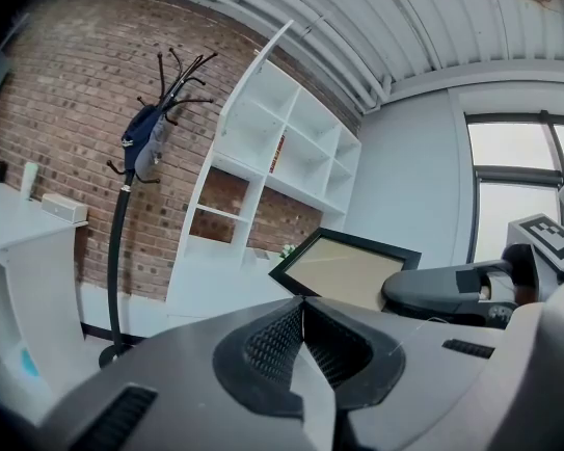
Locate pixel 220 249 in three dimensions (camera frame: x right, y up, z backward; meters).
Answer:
(-0.369, -0.146, -0.923)

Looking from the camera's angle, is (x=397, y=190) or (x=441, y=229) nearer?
(x=441, y=229)

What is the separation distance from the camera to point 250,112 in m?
0.797

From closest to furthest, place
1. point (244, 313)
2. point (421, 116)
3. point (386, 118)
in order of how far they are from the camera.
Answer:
point (244, 313), point (421, 116), point (386, 118)

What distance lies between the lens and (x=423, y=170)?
1012 millimetres

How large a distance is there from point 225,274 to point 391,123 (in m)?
2.128

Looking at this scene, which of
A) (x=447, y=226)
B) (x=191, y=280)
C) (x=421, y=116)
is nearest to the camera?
(x=191, y=280)

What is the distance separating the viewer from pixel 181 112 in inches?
31.43

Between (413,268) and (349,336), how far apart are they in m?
0.123

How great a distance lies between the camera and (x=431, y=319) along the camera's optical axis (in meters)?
0.080

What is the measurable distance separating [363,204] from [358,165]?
0.493 metres

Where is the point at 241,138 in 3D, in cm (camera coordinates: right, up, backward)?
(-27.5, 56.5, -95.0)

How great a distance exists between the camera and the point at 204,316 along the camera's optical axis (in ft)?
1.213

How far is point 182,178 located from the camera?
883 millimetres

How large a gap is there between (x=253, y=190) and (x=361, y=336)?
887 millimetres

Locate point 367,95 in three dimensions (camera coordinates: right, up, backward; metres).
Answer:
(0.847, 1.374, -1.203)

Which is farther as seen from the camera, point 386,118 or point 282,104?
point 386,118

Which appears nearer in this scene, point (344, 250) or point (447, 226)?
point (344, 250)

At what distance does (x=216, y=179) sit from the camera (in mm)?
977

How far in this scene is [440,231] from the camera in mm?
835

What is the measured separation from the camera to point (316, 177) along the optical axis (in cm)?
111.9

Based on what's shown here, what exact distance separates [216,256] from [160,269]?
0.423 metres

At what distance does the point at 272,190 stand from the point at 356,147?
86.4 centimetres
